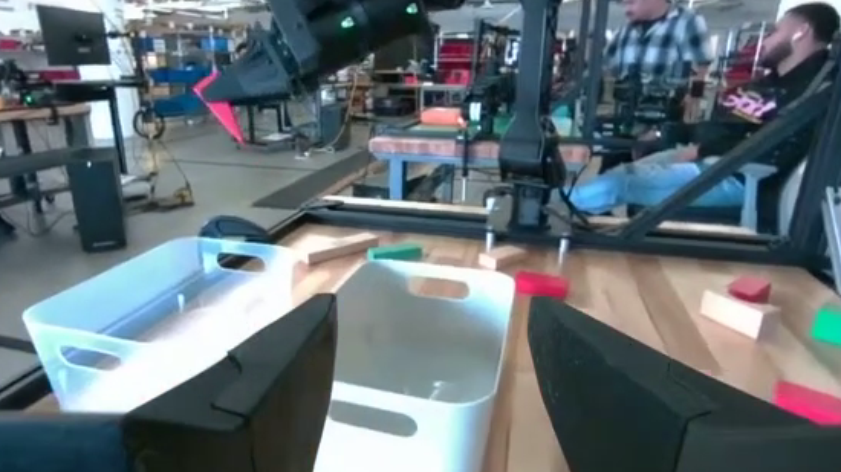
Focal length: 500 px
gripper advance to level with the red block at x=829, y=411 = 18 centimeters
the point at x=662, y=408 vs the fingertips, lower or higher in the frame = lower
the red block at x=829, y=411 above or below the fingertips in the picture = below
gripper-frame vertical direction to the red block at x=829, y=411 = down
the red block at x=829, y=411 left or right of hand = right
